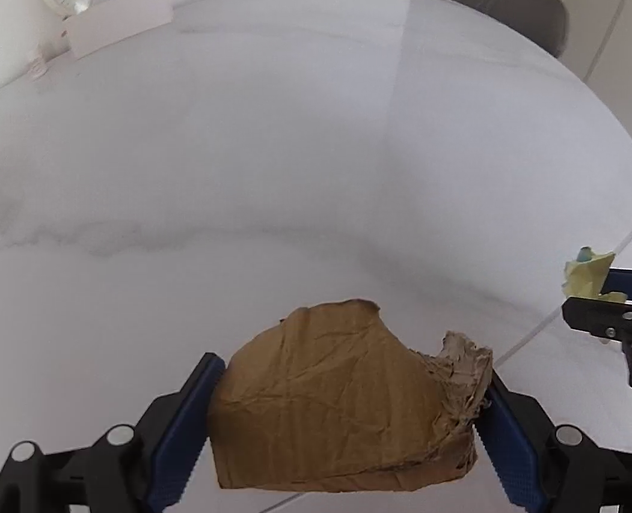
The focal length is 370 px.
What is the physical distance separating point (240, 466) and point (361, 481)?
3.5cm

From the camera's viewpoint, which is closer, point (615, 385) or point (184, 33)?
point (615, 385)

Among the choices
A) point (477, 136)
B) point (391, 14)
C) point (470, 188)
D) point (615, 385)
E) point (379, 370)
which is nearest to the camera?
point (379, 370)

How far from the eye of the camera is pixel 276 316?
257mm

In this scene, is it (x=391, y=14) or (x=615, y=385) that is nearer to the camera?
(x=615, y=385)

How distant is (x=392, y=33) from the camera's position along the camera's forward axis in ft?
1.654

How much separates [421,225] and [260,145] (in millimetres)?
172

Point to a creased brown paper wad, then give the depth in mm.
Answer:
[344,408], 94 mm

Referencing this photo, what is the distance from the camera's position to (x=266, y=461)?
92 millimetres

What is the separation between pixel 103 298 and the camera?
0.260 m

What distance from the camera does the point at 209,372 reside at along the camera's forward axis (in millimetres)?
107

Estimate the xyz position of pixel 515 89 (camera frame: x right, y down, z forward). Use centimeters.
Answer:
(28.3, -24.6, 43.9)

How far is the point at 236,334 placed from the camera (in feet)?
0.817

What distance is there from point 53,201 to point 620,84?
2.073 meters

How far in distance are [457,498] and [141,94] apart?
531mm

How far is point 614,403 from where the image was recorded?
214 millimetres

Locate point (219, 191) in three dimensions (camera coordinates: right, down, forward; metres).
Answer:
(-0.086, -0.057, 0.316)

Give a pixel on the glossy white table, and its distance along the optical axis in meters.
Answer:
(290,149), 0.345 meters

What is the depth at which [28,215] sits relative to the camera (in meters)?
0.305
